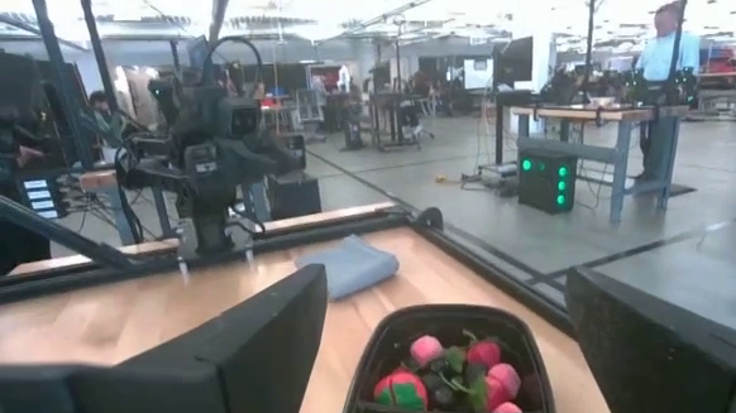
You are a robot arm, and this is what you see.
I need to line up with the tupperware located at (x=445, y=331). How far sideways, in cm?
3.1 centimetres right
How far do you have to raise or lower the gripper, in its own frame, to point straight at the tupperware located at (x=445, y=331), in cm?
20.0 centimetres down
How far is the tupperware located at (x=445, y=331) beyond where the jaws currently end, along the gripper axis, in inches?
About 10.7 inches
